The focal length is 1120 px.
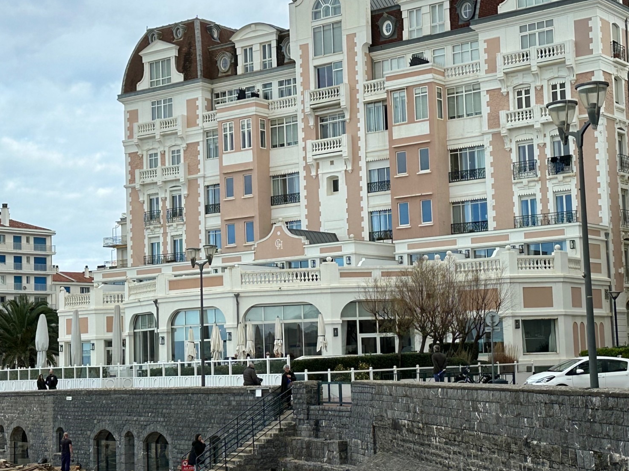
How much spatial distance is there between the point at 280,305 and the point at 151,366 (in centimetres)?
765

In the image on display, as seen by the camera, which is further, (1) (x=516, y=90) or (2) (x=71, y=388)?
(1) (x=516, y=90)

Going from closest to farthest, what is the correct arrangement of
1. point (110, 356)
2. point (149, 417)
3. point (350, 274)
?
point (149, 417)
point (350, 274)
point (110, 356)

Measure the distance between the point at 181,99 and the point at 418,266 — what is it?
27.0 meters

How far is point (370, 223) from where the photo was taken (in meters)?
59.1

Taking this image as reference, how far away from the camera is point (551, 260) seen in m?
48.9

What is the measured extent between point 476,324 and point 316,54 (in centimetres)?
2328

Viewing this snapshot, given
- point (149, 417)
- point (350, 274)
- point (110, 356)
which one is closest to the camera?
point (149, 417)

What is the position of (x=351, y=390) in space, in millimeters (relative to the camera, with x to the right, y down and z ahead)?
(971, 4011, 29039)

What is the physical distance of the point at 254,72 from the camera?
6539cm

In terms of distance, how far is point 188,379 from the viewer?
4013 cm

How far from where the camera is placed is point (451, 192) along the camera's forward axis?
5710 centimetres

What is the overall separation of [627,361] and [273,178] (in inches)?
1368

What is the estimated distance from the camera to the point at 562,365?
35.0 meters

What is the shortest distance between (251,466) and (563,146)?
87.8 feet

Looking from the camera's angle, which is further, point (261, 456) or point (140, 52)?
point (140, 52)

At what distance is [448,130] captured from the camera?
188 feet

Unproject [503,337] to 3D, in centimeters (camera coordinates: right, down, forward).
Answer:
(812, 440, 4806)

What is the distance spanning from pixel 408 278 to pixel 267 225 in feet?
59.1

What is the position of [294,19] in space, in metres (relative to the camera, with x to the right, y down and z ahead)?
(-1.12, -12.20, 62.72)

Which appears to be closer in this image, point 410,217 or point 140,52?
point 410,217

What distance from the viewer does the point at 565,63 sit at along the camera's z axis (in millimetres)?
52988

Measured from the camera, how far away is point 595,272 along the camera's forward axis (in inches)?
2016
